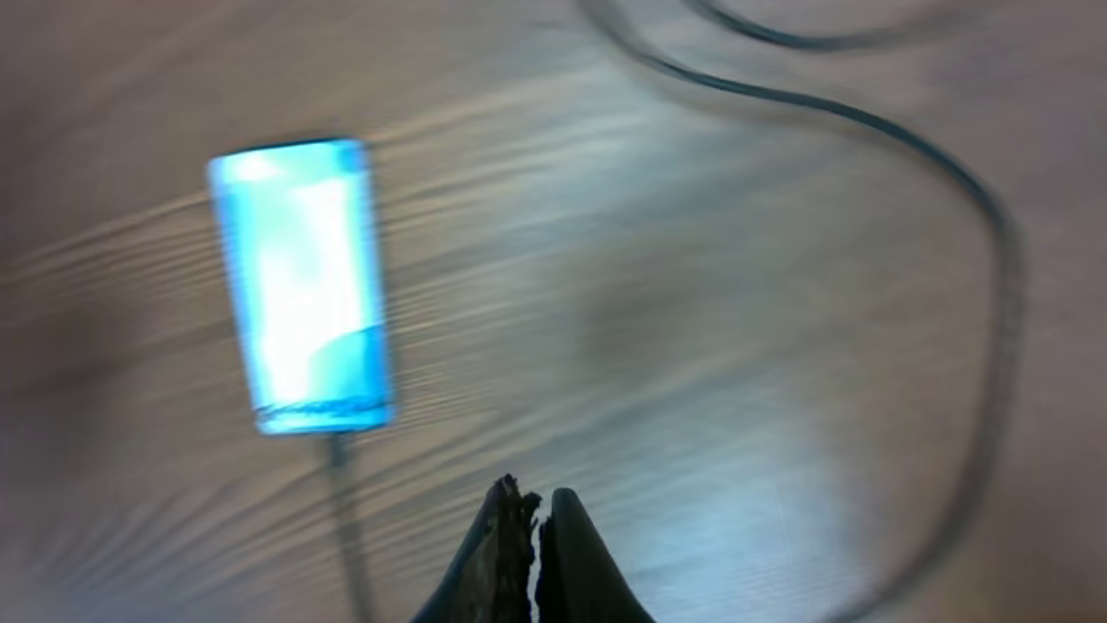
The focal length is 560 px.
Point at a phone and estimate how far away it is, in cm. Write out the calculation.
Position in the image: (289, 189)
Edge pixels: (285, 144), (322, 432)
Apparent size = sqrt((322 - 285)^2 + (432 - 144)^2) = 290 px
True size: about 15.9 cm
Depth = focal length * true size / apparent size = 560 * 15.9 / 290 = 30.7 cm
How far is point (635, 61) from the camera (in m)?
0.28
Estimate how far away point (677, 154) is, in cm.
28.4
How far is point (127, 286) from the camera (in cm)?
32.1
